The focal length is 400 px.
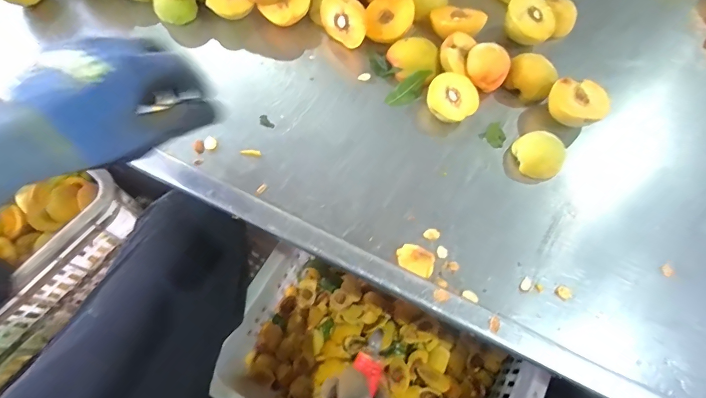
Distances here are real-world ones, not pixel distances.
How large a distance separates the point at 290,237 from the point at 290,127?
15.2 cm

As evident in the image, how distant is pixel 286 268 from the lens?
553mm

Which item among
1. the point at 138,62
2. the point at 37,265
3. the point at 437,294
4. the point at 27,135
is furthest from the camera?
the point at 37,265

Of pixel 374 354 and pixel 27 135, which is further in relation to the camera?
pixel 374 354

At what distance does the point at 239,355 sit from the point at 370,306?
19.5cm

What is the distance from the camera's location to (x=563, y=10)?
0.51 metres

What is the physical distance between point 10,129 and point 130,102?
66 millimetres

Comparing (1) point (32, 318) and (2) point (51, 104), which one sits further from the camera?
(1) point (32, 318)

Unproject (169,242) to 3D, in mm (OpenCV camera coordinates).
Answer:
(-179, 42, 389)

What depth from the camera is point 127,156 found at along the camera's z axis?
0.900 feet

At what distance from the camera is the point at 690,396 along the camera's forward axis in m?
0.34

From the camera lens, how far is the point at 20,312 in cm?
54.6

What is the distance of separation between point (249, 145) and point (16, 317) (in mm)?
421

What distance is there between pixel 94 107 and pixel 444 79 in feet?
1.11

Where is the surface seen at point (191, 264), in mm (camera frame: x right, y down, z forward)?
(-157, 63, 388)

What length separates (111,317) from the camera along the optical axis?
1.190 ft

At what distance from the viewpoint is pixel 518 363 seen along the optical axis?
524mm

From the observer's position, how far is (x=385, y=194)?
0.42m

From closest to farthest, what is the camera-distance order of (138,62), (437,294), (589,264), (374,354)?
1. (138,62)
2. (437,294)
3. (374,354)
4. (589,264)

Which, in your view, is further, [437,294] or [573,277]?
[573,277]

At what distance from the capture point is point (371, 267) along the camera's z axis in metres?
0.34

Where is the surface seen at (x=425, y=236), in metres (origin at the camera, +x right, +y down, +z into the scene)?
(0.074, 0.038, 0.405)

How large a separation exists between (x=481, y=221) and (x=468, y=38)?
8.54 inches
